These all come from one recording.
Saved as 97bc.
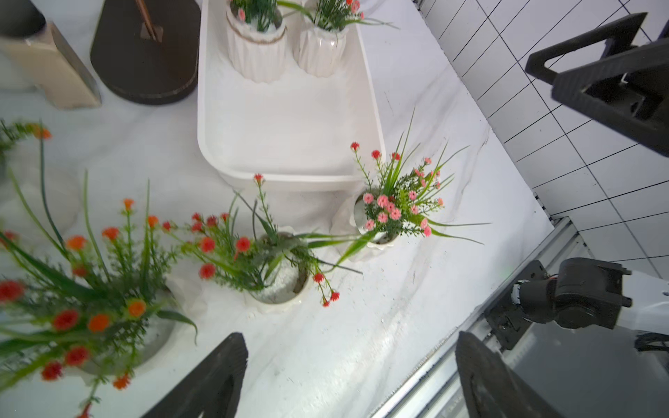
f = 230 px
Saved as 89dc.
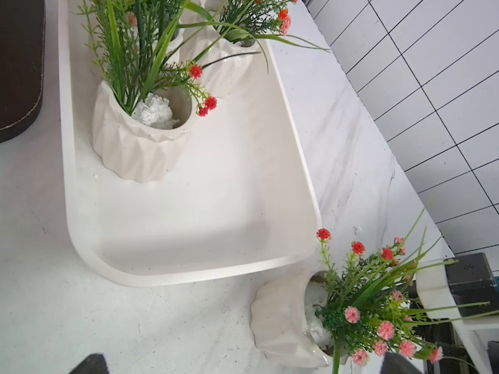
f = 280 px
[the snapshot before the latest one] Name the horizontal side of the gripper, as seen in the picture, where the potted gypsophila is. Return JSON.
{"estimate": "left"}
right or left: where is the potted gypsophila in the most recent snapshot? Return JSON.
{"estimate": "left"}
